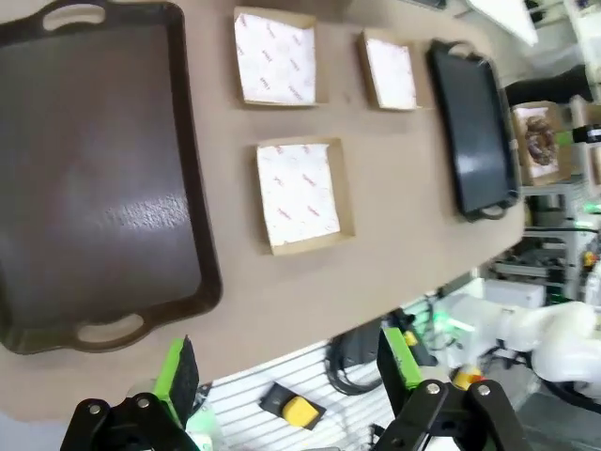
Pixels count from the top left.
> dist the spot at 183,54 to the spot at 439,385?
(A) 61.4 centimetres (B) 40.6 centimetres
B
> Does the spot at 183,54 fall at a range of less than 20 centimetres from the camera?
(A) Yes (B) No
B
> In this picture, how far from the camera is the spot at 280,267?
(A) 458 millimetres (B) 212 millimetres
A
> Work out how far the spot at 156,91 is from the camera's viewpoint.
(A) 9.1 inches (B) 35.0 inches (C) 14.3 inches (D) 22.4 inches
C
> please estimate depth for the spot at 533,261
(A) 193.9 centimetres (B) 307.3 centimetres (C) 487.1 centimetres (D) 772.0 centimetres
A
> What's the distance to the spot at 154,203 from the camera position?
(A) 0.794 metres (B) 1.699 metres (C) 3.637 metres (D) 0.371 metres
D
